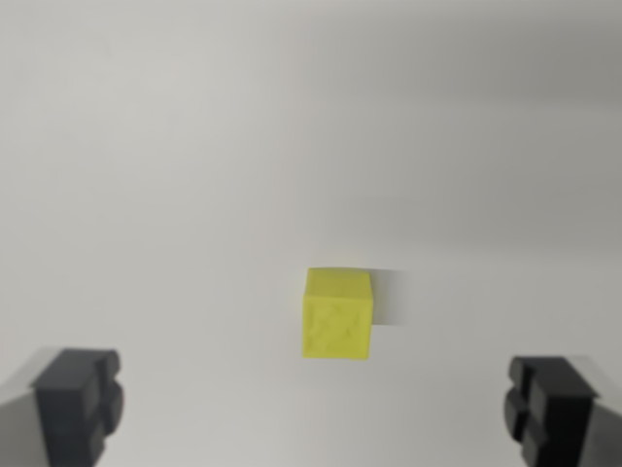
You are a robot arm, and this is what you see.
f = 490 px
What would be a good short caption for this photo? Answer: Yellow block between gripper fingers
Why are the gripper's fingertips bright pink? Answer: They aren't pink; they're dark grey or black.
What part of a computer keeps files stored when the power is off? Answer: The hard drive or SSD
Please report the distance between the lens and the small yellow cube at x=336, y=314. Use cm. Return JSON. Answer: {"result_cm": 38.5}
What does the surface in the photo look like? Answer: It is a plain, pale grey surface with some soft shadows.
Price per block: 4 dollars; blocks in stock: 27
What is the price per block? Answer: 4 dollars
